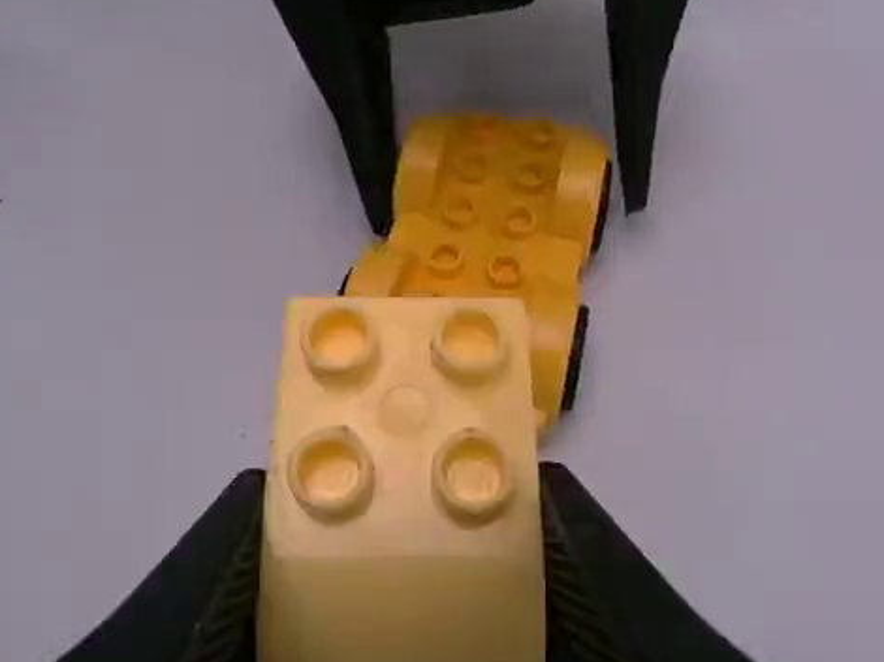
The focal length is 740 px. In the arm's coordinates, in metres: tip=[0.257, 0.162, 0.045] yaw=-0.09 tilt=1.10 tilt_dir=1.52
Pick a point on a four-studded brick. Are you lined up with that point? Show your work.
Four-studded brick: pixel (407, 420)
Where the gripper would land if lowered vertically: (410, 508)
Offset right in the picture ≈ 0.000 m
Offset up in the picture ≈ 0.008 m
Picture right, in the arm's axes = (cos(yaw), sin(yaw)) = (cos(-0.09), sin(-0.09)) = (0.996, -0.090)
Picture up, in the arm's axes = (-sin(yaw), cos(yaw)) = (0.090, 0.996)
Move = offset right × picture right + offset up × picture up = 0.000 × (0.996, -0.090) + 0.008 × (0.090, 0.996) = (0.001, 0.008) m
New position = tip + move = (0.257, 0.162) + (0.001, 0.008) = (0.258, 0.170) m
Distance to move = √(0.001² + 0.008²) = 0.008 m
Lined up (within 0.02 m)? 0.008 < 0.02, so yes
